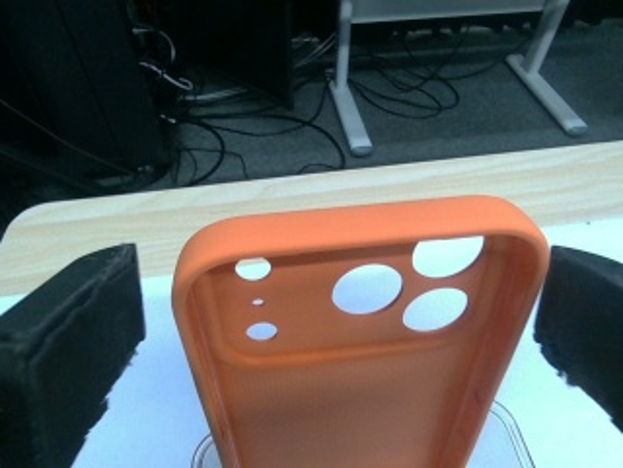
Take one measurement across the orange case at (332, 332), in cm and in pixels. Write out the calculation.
Physical size ≈ 6.8 cm
Endpoints: (180, 332), (520, 332)
Size in pixels = 520 - 180 = 340 px
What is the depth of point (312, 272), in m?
0.093
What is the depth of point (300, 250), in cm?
7.7
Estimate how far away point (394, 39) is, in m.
1.819
